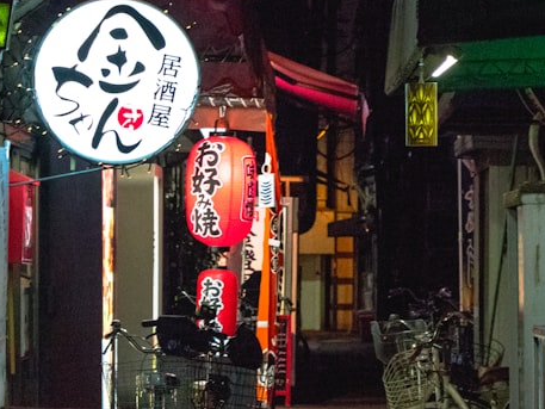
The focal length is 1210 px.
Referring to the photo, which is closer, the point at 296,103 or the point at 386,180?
the point at 296,103

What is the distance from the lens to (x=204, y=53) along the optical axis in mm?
11860

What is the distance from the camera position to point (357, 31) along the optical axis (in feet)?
135

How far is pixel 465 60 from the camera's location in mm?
12005

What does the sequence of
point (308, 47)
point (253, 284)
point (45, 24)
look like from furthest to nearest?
1. point (308, 47)
2. point (253, 284)
3. point (45, 24)

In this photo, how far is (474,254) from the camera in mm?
21008

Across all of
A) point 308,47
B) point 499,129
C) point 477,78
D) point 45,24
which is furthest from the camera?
point 308,47

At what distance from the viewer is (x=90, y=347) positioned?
12608 mm

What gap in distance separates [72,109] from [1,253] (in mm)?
1295

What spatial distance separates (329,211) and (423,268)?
1896 centimetres

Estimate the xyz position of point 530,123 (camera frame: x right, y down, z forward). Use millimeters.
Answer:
(3512, -1107, 16498)

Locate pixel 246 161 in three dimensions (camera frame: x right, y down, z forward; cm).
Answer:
(-36, -58, 1672)

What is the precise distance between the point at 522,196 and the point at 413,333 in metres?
2.48

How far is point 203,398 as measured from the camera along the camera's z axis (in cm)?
983

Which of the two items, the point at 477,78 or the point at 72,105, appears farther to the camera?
the point at 477,78

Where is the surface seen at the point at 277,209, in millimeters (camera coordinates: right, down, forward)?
(81, 80, 20033)

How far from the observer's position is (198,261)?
19.7 m

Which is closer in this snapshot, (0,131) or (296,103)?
(0,131)

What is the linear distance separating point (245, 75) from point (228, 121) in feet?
15.4

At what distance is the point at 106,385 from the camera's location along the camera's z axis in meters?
12.6

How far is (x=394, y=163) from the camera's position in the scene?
3327 cm

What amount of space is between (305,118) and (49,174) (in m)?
25.0

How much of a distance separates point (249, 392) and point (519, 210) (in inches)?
142
